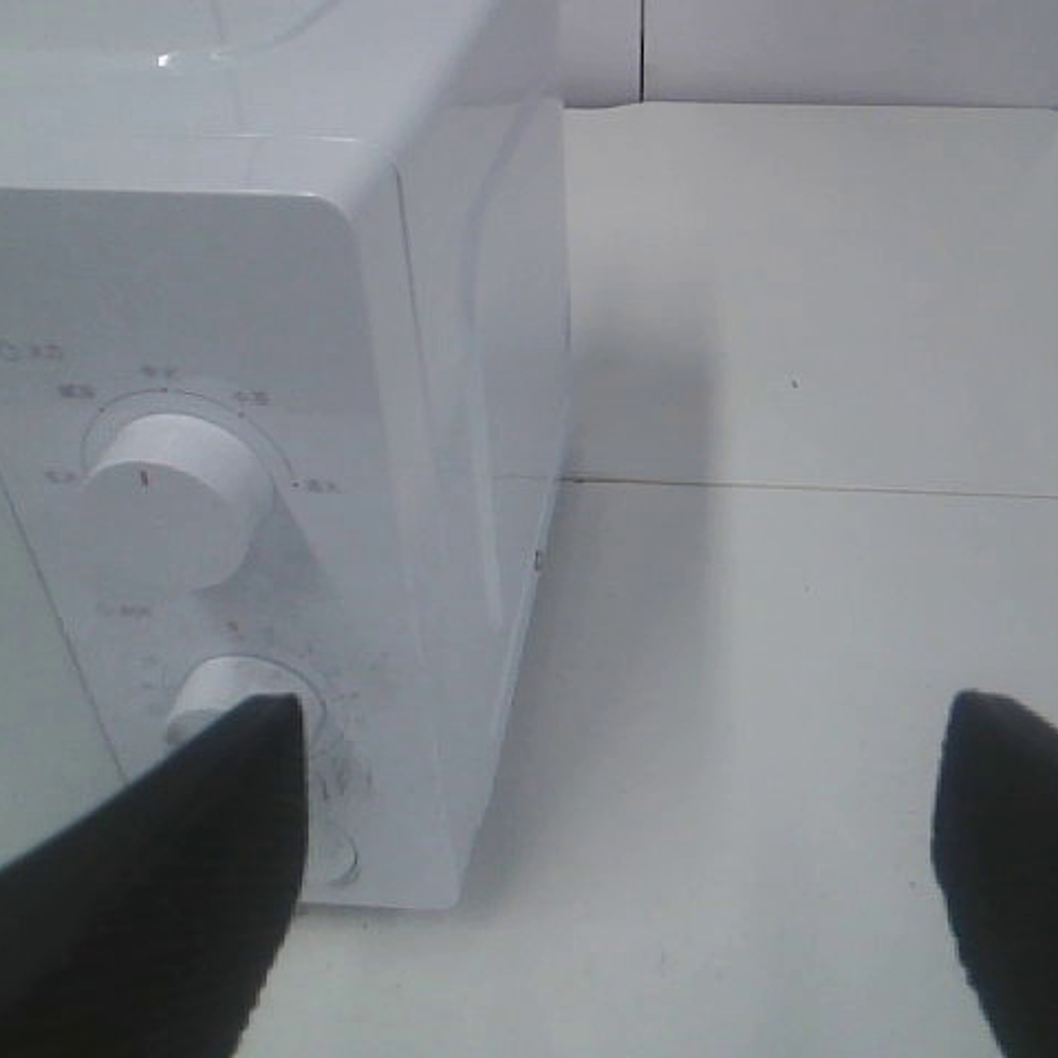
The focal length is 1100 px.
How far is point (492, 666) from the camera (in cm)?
37.8
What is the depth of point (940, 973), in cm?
35.1
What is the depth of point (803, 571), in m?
0.505
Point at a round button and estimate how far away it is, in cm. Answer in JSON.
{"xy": [177, 494], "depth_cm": 23.6}
